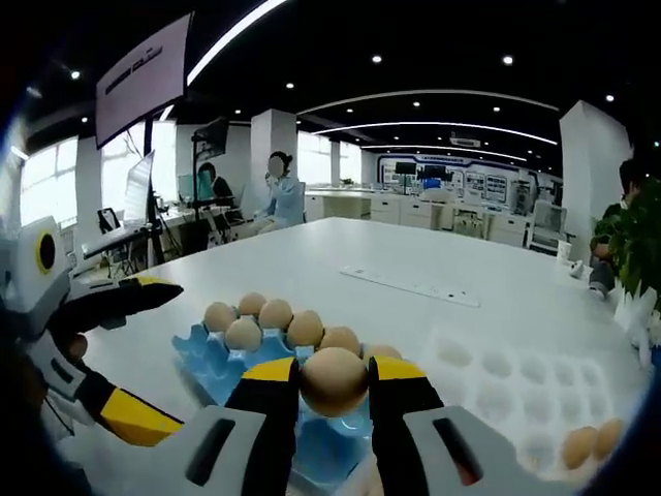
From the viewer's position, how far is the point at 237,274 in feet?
1.525

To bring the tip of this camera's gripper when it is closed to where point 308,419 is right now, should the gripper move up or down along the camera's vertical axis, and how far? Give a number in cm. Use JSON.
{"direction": "down", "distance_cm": 6.4}

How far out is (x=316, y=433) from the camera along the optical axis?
4.87 inches

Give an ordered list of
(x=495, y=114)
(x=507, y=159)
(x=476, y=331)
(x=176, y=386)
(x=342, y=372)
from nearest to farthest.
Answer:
(x=342, y=372) < (x=176, y=386) < (x=476, y=331) < (x=495, y=114) < (x=507, y=159)

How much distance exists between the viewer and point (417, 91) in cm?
277.8

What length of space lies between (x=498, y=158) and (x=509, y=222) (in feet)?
16.781

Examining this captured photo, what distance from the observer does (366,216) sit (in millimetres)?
3953

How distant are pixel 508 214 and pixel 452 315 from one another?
2534 millimetres

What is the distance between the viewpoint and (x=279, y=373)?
84mm

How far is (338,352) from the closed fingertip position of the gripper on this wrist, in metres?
0.020

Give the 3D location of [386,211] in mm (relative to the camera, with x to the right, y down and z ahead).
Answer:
(676, -580, 2693)

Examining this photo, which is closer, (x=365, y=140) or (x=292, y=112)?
(x=292, y=112)

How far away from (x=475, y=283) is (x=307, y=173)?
591.3 cm

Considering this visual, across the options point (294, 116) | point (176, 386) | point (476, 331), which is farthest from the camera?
point (294, 116)

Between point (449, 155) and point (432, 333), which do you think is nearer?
point (432, 333)

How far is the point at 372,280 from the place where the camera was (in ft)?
1.448

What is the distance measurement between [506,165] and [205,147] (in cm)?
753.4

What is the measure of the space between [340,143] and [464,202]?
4.580 m

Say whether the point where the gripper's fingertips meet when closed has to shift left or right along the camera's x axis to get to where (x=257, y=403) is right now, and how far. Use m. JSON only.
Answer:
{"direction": "left", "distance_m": 0.037}

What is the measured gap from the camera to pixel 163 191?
3.274 metres

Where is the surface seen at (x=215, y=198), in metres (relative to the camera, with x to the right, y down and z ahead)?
(-0.982, -0.479, 1.572)

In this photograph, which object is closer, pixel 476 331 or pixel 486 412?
pixel 486 412

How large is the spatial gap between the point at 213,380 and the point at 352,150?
22.574 feet

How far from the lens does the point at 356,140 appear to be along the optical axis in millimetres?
6143

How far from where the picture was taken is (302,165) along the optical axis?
5558mm

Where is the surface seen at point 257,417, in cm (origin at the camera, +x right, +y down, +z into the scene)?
(-2.4, 5.0, 5.1)

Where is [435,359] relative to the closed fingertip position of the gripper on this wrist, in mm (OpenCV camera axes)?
(92, 49, 59)
